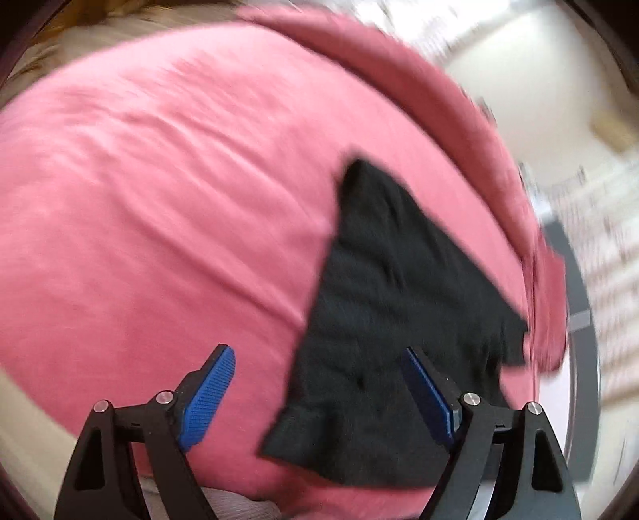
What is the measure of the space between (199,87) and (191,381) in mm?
331

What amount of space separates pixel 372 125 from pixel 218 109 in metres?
0.331

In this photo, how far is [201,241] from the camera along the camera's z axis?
0.181m

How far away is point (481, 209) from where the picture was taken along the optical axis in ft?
2.580

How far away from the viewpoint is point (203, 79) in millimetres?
228

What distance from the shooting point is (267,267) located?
20.7 centimetres

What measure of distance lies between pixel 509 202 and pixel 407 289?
3.390 feet

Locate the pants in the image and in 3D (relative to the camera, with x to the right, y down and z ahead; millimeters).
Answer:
[391, 320], at (85, 51, 253)

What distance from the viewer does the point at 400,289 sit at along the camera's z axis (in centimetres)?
26.9

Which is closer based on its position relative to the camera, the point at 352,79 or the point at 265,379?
the point at 265,379

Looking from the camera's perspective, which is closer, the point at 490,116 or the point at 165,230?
the point at 165,230

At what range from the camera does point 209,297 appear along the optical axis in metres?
0.174

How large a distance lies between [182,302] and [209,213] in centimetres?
7.8

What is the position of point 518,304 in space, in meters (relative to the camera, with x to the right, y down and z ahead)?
(0.940, 0.141, 0.819)

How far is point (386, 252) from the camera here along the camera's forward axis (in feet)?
0.864

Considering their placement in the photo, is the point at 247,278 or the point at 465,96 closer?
the point at 247,278

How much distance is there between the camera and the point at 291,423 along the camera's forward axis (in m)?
0.170

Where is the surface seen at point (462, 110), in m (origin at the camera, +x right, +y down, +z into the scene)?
(0.523, -0.572, 0.593)
